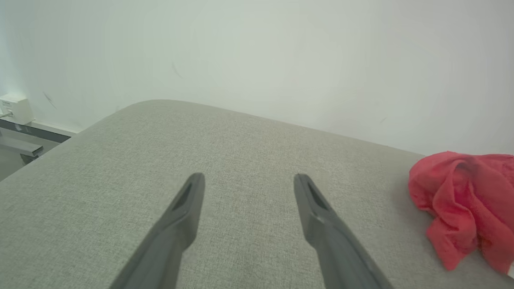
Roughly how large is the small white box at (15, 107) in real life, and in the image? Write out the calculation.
Actual span ≈ 10.8 cm
Endpoints: (10, 94), (21, 124)
Span in pixels = sqrt((21 - 10)^2 + (124 - 94)^2) = 32 px
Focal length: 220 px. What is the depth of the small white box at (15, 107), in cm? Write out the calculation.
Depth = focal length * actual span / span in pixels = 220 * 10.8 / 32 = 74.2 cm
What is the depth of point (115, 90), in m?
0.67
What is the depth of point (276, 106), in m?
0.61
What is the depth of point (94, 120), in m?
0.74
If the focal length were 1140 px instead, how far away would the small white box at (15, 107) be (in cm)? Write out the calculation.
Depth = focal length * actual span / span in pixels = 1140 * 10.8 / 32 = 384.8 cm
